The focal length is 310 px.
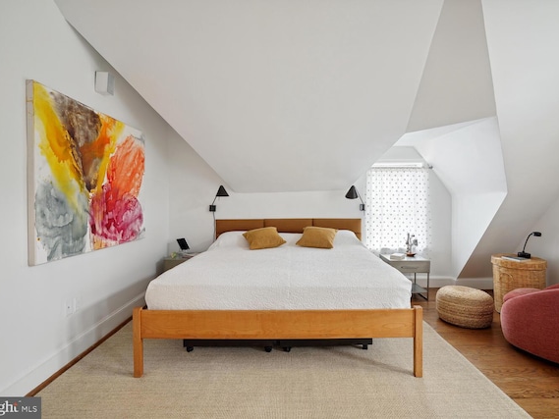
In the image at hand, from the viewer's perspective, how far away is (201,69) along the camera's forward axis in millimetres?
2341

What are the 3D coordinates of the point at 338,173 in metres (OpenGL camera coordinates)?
(0.72, 0.44, -3.79)

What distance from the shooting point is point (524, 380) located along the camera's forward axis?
2.04 meters

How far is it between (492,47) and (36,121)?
9.77ft

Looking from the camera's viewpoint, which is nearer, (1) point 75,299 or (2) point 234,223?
(1) point 75,299

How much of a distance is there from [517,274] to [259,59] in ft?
10.7

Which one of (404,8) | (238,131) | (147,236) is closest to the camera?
(404,8)

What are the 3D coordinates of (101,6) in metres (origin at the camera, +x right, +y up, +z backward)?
(-1.14, 1.31, -2.05)

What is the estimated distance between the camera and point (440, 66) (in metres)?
2.35

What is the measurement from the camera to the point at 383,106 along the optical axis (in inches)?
103

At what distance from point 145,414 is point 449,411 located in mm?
1695

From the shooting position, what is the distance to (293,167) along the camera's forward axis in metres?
3.65

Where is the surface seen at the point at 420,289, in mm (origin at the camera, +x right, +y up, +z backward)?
(1789, -1016, -3895)

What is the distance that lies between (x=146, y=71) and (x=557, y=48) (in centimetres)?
293

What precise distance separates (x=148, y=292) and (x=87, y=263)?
71 centimetres

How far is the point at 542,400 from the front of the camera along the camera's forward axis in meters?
1.82

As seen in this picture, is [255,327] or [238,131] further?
[238,131]

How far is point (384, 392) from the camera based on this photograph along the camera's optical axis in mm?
1917

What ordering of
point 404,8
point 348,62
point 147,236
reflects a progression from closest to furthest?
point 404,8 < point 348,62 < point 147,236

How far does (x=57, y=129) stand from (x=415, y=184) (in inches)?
156

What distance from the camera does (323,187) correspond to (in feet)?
13.8

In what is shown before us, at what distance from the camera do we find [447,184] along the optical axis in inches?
164
